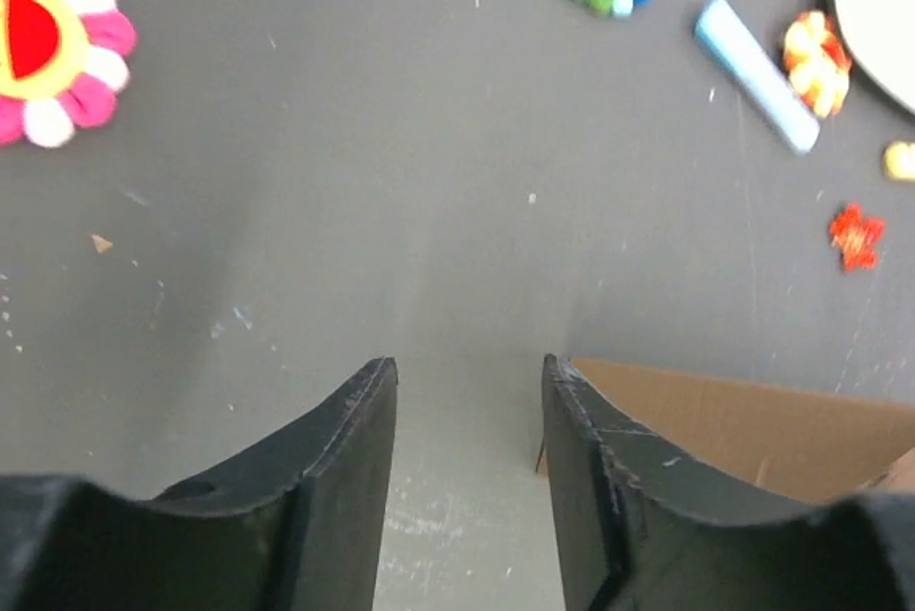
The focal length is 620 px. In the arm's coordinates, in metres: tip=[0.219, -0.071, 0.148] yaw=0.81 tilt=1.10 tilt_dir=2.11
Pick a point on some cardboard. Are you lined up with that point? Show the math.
Cardboard: at (809, 465)
Where the gripper would land if it went straight down: (327, 383)
Error right in the picture ≈ 0.111 m
Error up in the picture ≈ -0.028 m
Picture right, in the arm's axes = (cos(yaw), sin(yaw)) = (cos(0.81), sin(0.81)) = (0.689, 0.724)
Picture up, in the arm's axes = (-sin(yaw), cos(yaw)) = (-0.724, 0.689)
Move = error right × picture right + error up × picture up = 0.111 × (0.689, 0.724) + (-0.028) × (-0.724, 0.689) = (0.097, 0.061) m
Goal = tip + move = (0.219, -0.071) + (0.097, 0.061) = (0.316, -0.010) m
Distance to move = √(0.097² + 0.061²) = 0.115 m
Lined up (within 0.02 m)? 0.115 ≥ 0.02, so no
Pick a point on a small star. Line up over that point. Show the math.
Small star: at (855, 232)
Where the gripper would land if it went straight down: (327, 383)
Error right in the picture ≈ 0.363 m
Error up in the picture ≈ 0.104 m
Picture right, in the arm's axes = (cos(yaw), sin(yaw)) = (cos(0.81), sin(0.81)) = (0.689, 0.724)
Picture up, in the arm's axes = (-sin(yaw), cos(yaw)) = (-0.724, 0.689)
Move = error right × picture right + error up × picture up = 0.363 × (0.689, 0.724) + 0.104 × (-0.724, 0.689) = (0.175, 0.334) m
Goal = tip + move = (0.219, -0.071) + (0.175, 0.334) = (0.394, 0.263) m
Distance to move = √(0.175² + 0.334²) = 0.377 m
Lined up before the move (within 0.02 m)? 0.377 ≥ 0.02, so no
